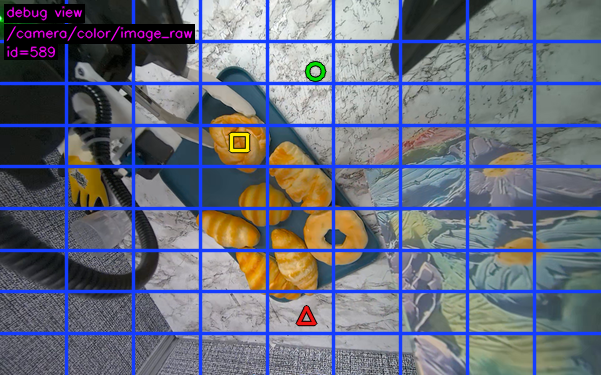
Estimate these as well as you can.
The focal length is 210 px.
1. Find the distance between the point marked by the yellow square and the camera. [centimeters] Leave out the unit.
30.2
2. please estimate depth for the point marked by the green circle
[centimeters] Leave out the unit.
29.1
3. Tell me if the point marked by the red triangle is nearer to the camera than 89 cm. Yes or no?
yes
